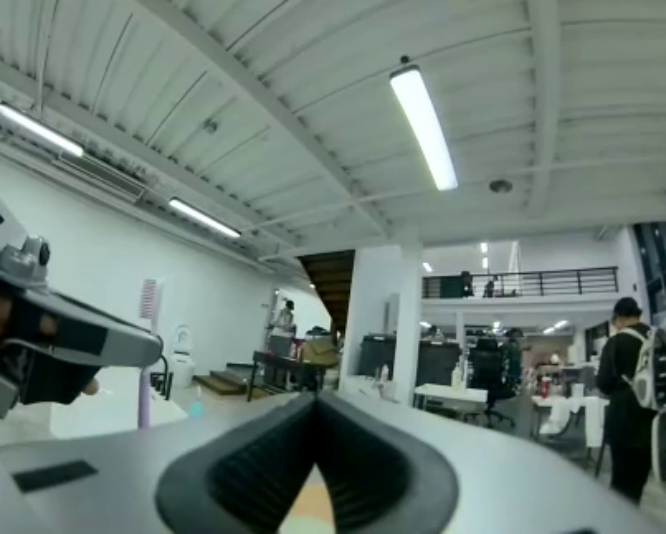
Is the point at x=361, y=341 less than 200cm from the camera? No.
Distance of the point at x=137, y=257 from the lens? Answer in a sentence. The point at x=137, y=257 is at a depth of 354cm.
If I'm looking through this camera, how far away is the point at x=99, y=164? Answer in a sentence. Seen from the camera, the point at x=99, y=164 lies at a depth of 242cm.
